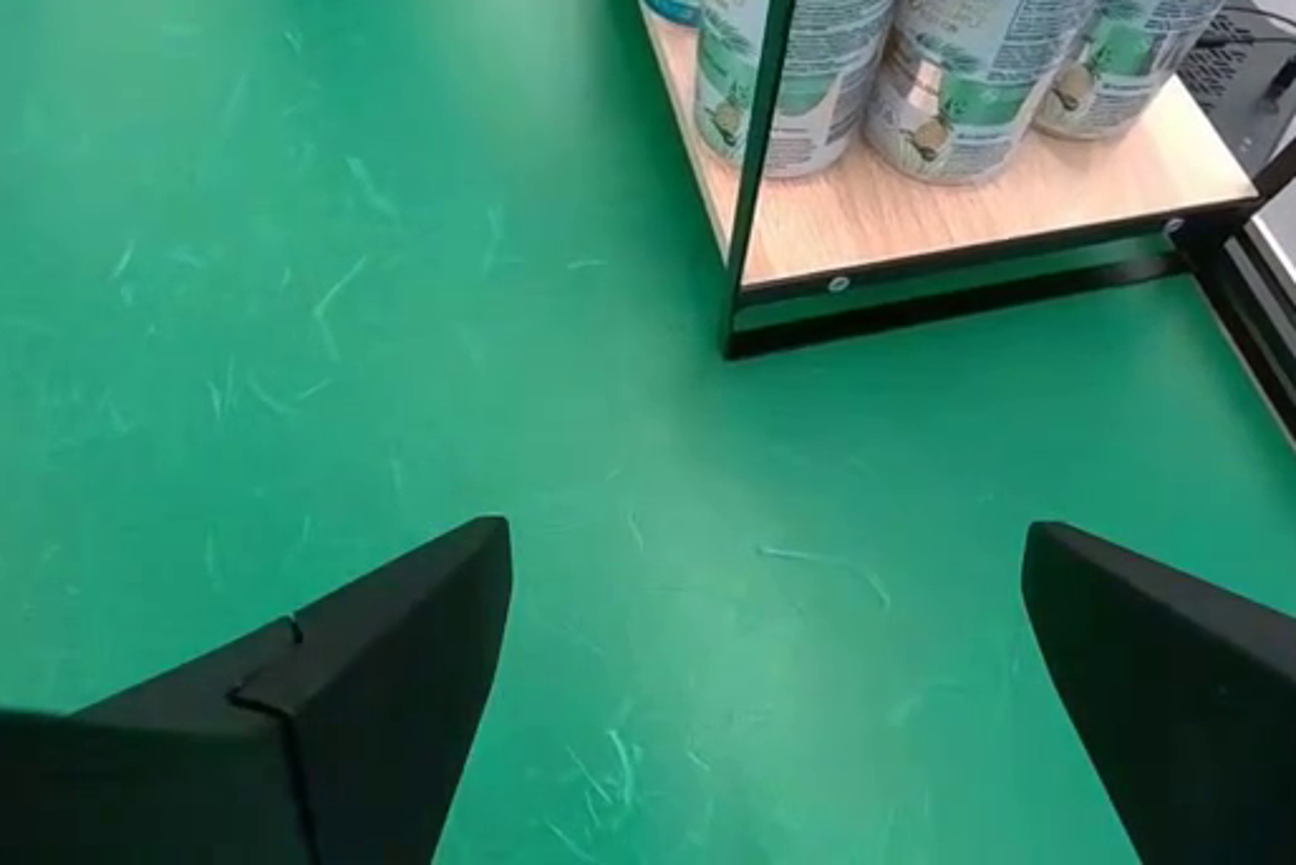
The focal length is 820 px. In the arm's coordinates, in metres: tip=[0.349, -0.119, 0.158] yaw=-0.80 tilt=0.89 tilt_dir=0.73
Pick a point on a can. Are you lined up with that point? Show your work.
Can: at (828, 97)
Spot straight below the gripper: (700, 745)
Offset right in the picture ≈ 0.033 m
Offset up in the picture ≈ 0.174 m
Picture right, in the arm's axes = (cos(yaw), sin(yaw)) = (cos(-0.80), sin(-0.80)) = (0.697, -0.717)
Picture up, in the arm's axes = (-sin(yaw), cos(yaw)) = (0.717, 0.697)
Move = offset right * picture right + offset up * picture up = 0.033 * (0.697, -0.717) + 0.174 * (0.717, 0.697) = (0.148, 0.098) m
Goal = tip + move = (0.349, -0.119) + (0.148, 0.098) = (0.497, -0.021) m
Distance to move = sqrt(0.148^2 + 0.098^2) = 0.178 m
Lined up (within 0.02 m)? 0.178 >= 0.02, so no
